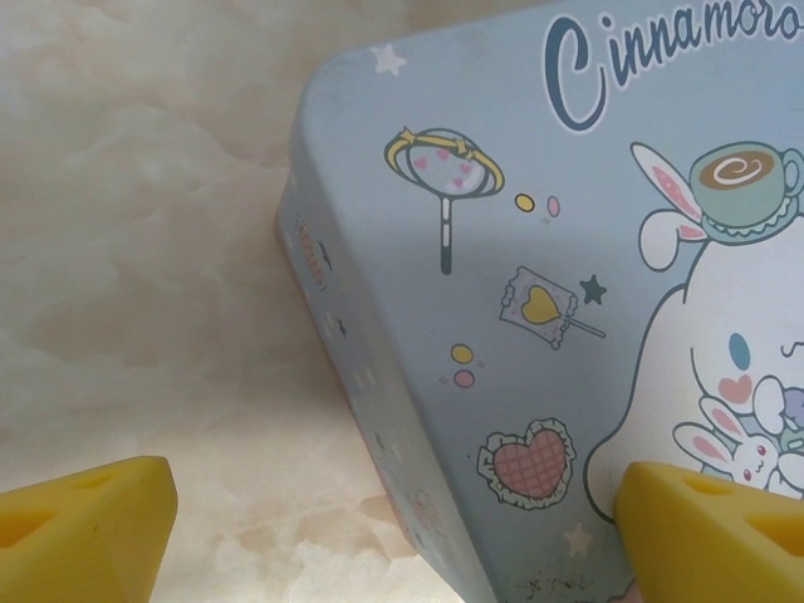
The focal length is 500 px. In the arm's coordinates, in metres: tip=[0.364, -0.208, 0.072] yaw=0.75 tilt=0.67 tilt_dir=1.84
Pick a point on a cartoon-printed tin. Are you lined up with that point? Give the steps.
Cartoon-printed tin: pixel (540, 219)
Spot straight below the gripper: (328, 442)
Gap right in the picture ≈ 0.022 m
Gap up in the picture ≈ 0.050 m
Picture right, in the arm's axes = (cos(yaw), sin(yaw)) = (cos(0.75), sin(0.75)) = (0.732, 0.682)
Picture up, in the arm's axes = (-sin(yaw), cos(yaw)) = (-0.682, 0.732)
Move = gap right * picture right + gap up * picture up = 0.022 * (0.732, 0.682) + 0.050 * (-0.682, 0.732) = (-0.018, 0.052) m
Goal = tip + move = (0.364, -0.208) + (-0.018, 0.052) = (0.346, -0.156) m
Distance to move = sqrt((-0.018)^2 + 0.052^2) = 0.055 m
Lined up (within 0.02 m)? 0.055 >= 0.02, so no
